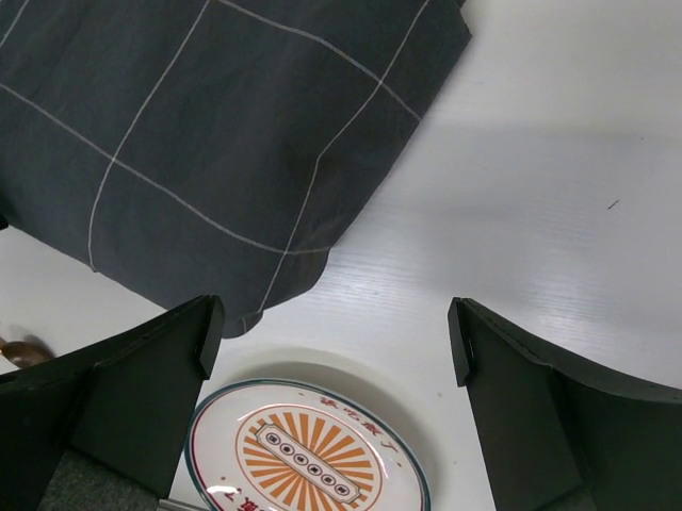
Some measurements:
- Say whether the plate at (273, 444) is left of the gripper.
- yes
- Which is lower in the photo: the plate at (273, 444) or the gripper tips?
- the plate at (273, 444)
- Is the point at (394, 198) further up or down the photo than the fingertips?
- up
